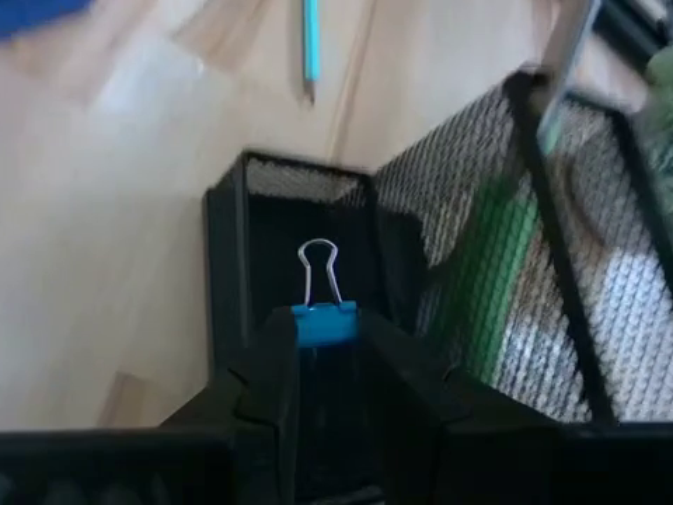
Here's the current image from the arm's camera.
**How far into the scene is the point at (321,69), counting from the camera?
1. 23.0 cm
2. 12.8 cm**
1

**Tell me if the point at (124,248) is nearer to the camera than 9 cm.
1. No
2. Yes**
1

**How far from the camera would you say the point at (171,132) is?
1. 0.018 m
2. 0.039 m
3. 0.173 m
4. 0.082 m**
3

